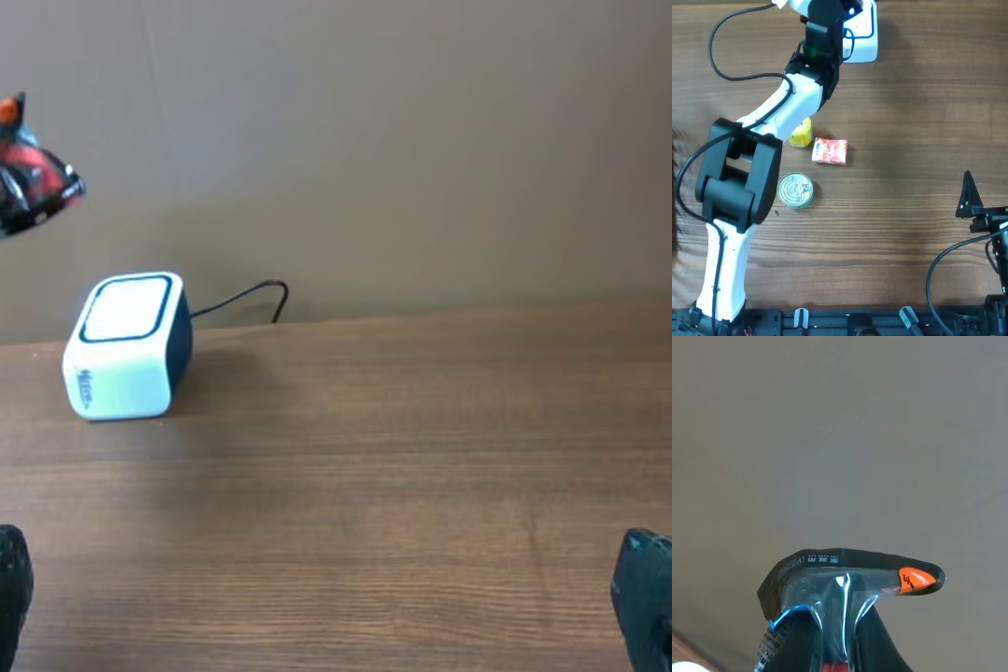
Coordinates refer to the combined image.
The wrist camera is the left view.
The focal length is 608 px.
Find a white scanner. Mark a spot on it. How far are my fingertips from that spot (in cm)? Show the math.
Where the fingertips would meet: pixel (321, 556), depth ≈ 9.5 cm
White scanner: pixel (126, 350), depth ≈ 49.0 cm
Forward = object depth − fingertip depth = 49.0 − 9.5 = 39.5 cm
Right of the fingertips ≈ -15.9 cm
Down from the fingertips ≈ -2.2 cm
Straight-line distance = √(forward² + right² + down²) = √(39.5² + (-15.9)² + (-2.2)²) = 42.6 cm
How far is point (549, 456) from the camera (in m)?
0.40
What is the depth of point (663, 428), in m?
0.41
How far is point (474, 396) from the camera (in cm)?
47.2
